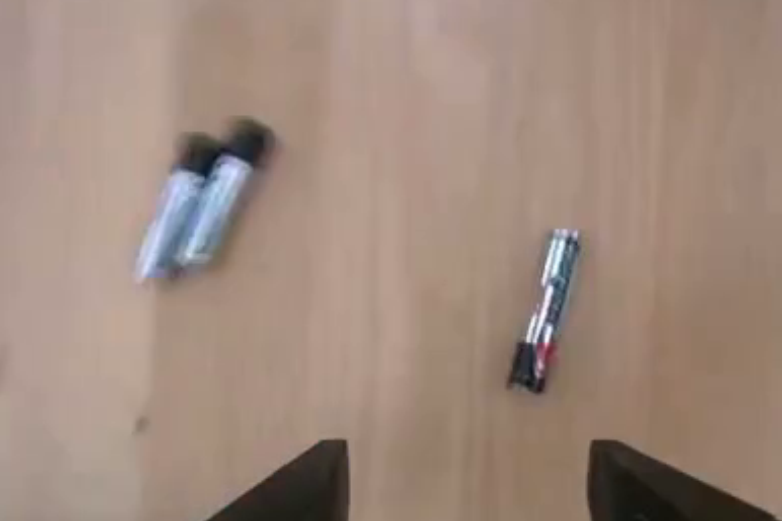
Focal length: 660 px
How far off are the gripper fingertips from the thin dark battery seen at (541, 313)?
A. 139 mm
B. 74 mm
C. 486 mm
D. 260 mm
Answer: B.
